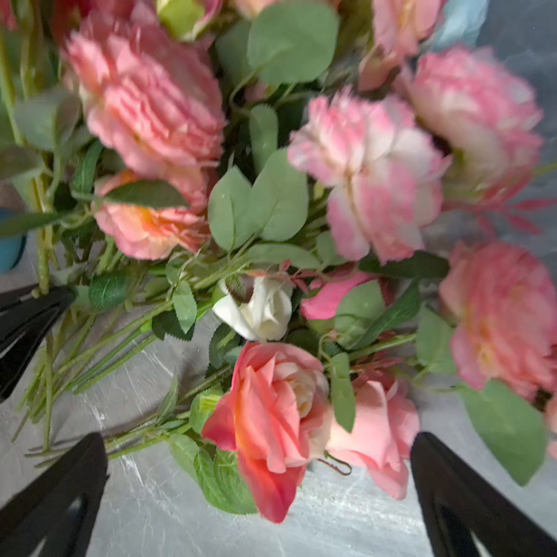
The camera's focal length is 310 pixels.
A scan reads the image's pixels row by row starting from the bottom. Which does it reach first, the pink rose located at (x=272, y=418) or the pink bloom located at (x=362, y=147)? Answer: The pink rose
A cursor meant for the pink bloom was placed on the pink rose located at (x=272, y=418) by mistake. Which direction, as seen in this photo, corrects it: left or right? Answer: Right
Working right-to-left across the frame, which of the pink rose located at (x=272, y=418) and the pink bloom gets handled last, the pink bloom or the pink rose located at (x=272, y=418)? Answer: The pink rose
